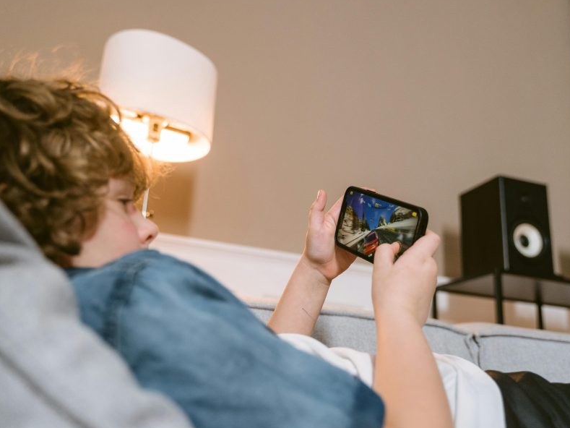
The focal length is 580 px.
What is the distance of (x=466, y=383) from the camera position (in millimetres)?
661

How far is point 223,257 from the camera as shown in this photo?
1899 millimetres

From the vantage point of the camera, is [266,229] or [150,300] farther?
[266,229]

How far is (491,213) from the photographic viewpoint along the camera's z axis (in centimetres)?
198

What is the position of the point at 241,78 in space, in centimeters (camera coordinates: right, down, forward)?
(-15, -48, 207)

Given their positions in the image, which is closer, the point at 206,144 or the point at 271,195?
the point at 206,144

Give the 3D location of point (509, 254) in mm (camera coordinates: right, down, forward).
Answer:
(748, 133, 1906)

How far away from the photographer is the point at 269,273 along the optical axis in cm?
195

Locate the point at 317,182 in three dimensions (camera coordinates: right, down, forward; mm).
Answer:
(118, -114, 2098)

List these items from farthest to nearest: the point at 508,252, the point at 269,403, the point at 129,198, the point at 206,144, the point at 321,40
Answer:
the point at 321,40 → the point at 508,252 → the point at 206,144 → the point at 129,198 → the point at 269,403

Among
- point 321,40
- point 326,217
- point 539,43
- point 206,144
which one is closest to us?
point 326,217

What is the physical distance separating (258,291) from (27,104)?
1364 millimetres

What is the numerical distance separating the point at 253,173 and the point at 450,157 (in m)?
0.88

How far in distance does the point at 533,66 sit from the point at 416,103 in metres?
0.75

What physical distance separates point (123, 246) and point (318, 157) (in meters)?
1.53

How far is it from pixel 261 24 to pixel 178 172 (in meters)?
0.67

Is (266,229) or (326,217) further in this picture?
(266,229)

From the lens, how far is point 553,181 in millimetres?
2574

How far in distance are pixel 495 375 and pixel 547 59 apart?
7.88 feet

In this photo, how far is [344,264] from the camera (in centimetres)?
94

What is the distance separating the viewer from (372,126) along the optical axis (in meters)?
2.25

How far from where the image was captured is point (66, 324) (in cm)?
39

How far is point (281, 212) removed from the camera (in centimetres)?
204
